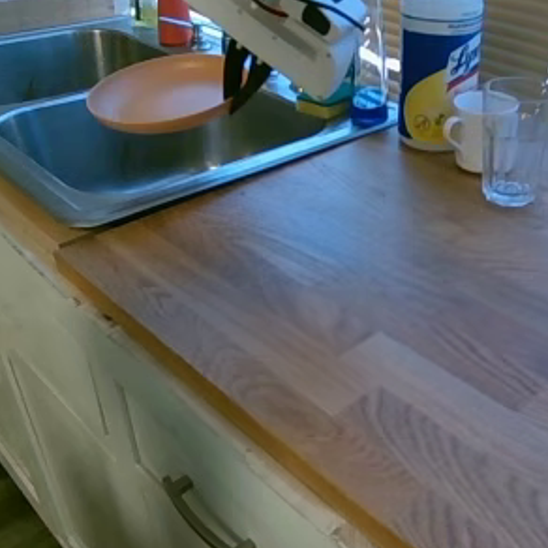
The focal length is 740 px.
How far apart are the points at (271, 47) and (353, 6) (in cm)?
9.9
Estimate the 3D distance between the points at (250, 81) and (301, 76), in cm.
7.4
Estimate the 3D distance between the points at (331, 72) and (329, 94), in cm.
2.9
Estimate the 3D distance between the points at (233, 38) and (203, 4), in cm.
4.5
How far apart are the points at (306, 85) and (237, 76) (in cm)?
9.4
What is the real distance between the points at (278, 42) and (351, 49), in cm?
7.6
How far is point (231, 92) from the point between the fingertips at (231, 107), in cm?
3.0
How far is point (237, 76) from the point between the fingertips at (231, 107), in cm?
5.4
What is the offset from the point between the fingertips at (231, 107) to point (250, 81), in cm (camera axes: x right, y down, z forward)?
3.1, -1.9, -4.8
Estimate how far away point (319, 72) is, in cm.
75.9
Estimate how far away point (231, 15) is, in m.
0.766
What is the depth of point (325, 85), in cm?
76.2
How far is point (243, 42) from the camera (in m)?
0.780
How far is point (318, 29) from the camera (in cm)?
71.4
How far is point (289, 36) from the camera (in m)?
0.753
